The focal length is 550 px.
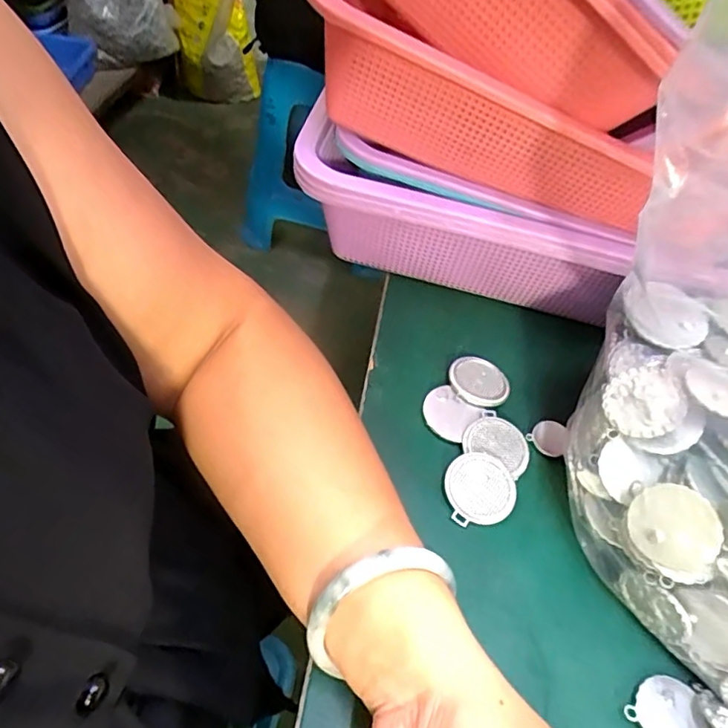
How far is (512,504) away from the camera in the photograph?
0.312 metres

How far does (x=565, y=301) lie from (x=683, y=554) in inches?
7.58

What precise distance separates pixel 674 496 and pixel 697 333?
94 millimetres

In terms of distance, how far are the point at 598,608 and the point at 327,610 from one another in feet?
0.505

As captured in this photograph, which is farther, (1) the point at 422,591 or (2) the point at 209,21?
(2) the point at 209,21

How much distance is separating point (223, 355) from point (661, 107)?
9.44 inches

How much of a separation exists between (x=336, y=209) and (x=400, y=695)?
0.862 feet

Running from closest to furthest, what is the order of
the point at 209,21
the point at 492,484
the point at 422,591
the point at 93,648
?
1. the point at 93,648
2. the point at 422,591
3. the point at 492,484
4. the point at 209,21

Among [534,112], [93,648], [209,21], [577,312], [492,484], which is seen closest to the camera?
[93,648]

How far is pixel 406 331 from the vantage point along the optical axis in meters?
0.386

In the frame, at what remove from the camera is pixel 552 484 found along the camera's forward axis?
1.059ft

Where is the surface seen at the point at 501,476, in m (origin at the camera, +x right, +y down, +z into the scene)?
(0.080, 0.065, 0.319)

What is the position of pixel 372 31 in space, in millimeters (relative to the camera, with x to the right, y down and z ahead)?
(4, -161, 268)

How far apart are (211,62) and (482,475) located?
1.712 m

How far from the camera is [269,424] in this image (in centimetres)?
26.5

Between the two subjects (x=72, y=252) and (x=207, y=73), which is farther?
(x=207, y=73)

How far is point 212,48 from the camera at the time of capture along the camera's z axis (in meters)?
1.588

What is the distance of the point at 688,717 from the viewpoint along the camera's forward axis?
25.6cm

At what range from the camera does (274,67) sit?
108.1 cm

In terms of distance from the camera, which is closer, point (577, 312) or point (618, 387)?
point (618, 387)

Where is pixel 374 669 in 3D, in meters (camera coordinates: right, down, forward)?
(0.004, 0.120, 0.217)

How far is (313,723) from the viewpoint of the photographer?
24.1cm

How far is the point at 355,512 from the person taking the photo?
24.4cm
